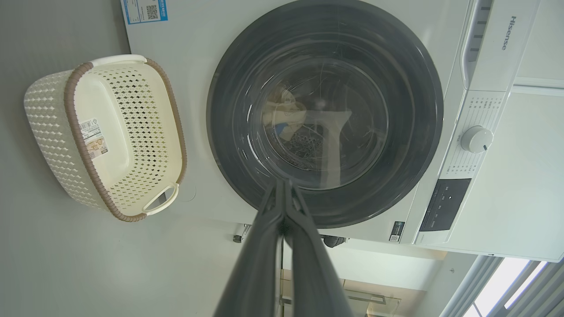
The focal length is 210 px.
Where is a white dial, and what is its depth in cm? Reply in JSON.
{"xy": [476, 138], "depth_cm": 40.2}
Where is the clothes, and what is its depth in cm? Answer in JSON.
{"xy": [282, 110], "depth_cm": 55.1}
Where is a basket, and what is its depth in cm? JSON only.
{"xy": [49, 119], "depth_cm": 27.9}
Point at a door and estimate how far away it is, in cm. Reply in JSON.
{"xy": [410, 132], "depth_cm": 41.1}
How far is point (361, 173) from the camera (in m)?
0.479
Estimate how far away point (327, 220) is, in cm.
50.5
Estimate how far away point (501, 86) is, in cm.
37.3
